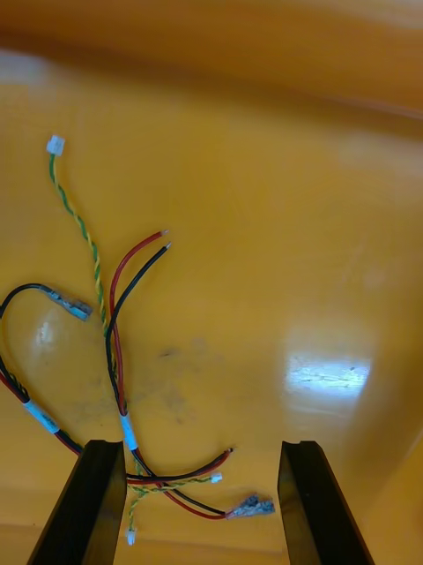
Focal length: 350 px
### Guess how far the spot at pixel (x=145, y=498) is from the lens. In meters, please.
Roughly 0.204 meters from the viewpoint.

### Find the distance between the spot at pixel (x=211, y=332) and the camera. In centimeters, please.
Its depth is about 15.1 centimeters.

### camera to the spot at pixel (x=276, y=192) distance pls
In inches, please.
I'd estimate 4.9 inches.

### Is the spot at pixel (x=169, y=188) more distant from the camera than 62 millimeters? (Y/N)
Y

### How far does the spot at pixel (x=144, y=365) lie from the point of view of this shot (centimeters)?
The spot at pixel (x=144, y=365) sits about 15.8 centimeters away.

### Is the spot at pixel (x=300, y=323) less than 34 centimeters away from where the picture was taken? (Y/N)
Y

